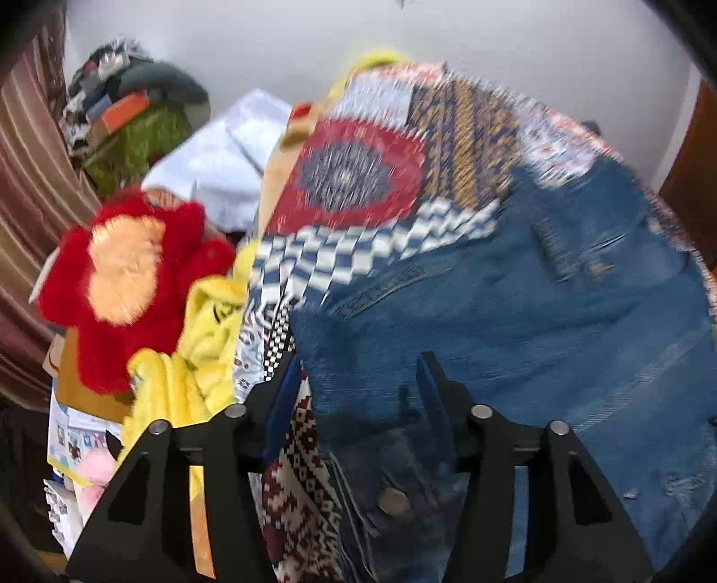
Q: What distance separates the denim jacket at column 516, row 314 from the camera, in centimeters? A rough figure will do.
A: 16 centimeters
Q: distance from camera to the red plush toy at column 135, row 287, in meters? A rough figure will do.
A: 0.23 meters
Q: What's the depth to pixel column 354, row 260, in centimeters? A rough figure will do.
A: 21 centimeters
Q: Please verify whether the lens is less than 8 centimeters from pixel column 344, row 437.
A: no
